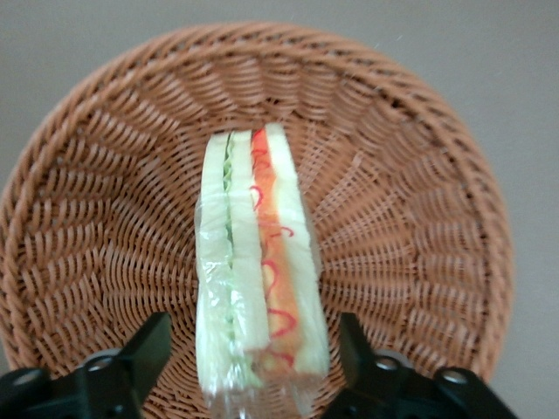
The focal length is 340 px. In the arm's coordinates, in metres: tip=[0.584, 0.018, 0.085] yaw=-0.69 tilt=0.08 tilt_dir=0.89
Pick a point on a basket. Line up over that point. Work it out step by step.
Basket: pixel (398, 187)
Spot straight below the gripper: (256, 322)
Gap right in the picture ≈ 0.090 m
Gap up in the picture ≈ 0.064 m
Picture right, in the arm's axes = (cos(yaw), sin(yaw)) = (cos(-0.69), sin(-0.69)) = (0.771, -0.637)
Picture up, in the arm's axes = (-sin(yaw), cos(yaw)) = (0.637, 0.771)
Move = gap right × picture right + gap up × picture up = 0.090 × (0.771, -0.637) + 0.064 × (0.637, 0.771) = (0.110, -0.008) m
Target = tip + move = (0.584, 0.018) + (0.110, -0.008) = (0.694, 0.010) m
Length of the move = √(0.110² + (-0.008)²) = 0.110 m
Lined up to begin with (within 0.02 m)? 0.110 ≥ 0.02, so no
